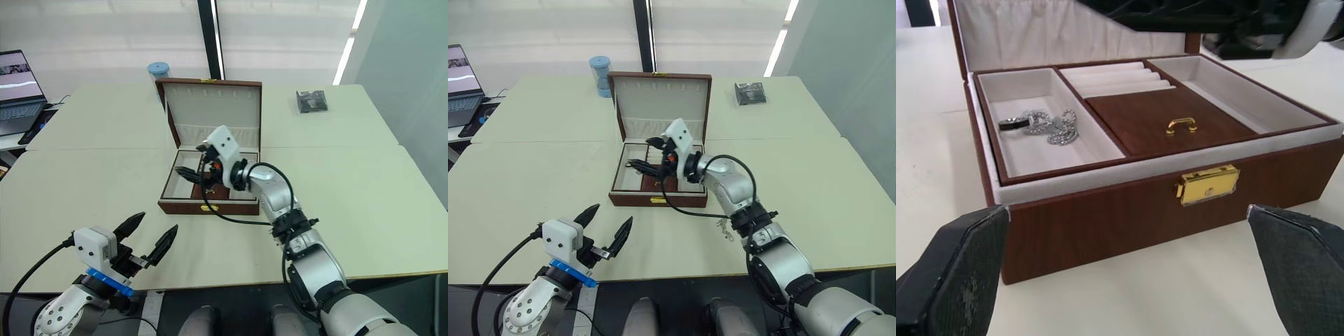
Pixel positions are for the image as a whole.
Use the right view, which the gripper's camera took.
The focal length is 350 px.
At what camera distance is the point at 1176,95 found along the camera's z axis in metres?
0.250

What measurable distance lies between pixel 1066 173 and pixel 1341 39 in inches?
6.00

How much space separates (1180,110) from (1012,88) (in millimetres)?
143

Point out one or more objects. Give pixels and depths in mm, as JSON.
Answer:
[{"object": "tray", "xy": [1147, 121], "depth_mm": 210}]

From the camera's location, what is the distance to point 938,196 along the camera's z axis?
0.748 ft

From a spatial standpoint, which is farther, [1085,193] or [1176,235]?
[1176,235]

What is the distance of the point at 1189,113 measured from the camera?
22.3 cm

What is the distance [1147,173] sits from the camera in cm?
17.7

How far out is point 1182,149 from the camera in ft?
0.605

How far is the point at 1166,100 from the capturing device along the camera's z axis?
0.791 feet

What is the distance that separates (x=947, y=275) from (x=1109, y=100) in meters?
0.191

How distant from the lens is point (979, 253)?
75mm

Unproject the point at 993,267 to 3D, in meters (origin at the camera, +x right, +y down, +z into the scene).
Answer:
(-0.032, 0.025, 0.084)

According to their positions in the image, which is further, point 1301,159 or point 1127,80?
point 1127,80

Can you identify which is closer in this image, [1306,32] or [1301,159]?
[1306,32]

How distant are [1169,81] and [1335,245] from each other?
8.83 inches

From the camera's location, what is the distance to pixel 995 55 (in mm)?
292

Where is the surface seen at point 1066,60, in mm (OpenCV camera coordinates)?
(-50, -99, 320)
